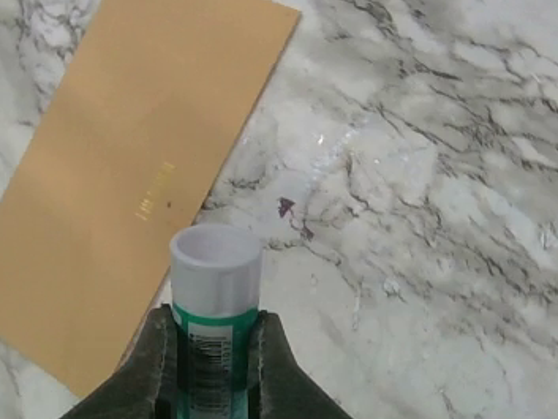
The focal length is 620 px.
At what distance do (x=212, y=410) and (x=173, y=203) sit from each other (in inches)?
7.46

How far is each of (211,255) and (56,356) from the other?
222mm

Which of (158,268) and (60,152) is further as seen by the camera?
(60,152)

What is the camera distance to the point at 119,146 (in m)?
0.323

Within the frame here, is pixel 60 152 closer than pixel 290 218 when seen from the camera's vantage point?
No

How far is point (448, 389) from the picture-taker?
0.867 ft

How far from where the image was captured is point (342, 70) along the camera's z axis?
300 millimetres

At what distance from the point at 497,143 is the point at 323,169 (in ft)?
0.254

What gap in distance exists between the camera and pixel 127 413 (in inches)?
3.31

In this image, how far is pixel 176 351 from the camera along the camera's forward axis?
113 mm

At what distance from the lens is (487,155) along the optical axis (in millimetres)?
277

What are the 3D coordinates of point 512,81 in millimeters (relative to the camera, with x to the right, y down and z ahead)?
(102, -56, 279)

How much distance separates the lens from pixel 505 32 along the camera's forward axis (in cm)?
28.4

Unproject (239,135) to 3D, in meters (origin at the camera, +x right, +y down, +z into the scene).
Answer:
(-0.020, -0.036, 0.308)

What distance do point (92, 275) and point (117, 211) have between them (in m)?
0.036

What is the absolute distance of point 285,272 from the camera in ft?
0.955

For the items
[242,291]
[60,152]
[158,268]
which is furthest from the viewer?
[60,152]

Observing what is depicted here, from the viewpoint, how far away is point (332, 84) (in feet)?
0.987

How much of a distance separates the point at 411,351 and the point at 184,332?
164mm

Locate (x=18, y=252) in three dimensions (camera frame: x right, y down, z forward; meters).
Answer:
(-0.142, 0.023, 0.330)

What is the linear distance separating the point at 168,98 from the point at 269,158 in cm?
6.4

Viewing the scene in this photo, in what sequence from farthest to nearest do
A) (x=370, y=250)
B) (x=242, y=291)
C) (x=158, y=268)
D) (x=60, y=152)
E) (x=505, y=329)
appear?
(x=60, y=152) > (x=158, y=268) > (x=370, y=250) > (x=505, y=329) > (x=242, y=291)
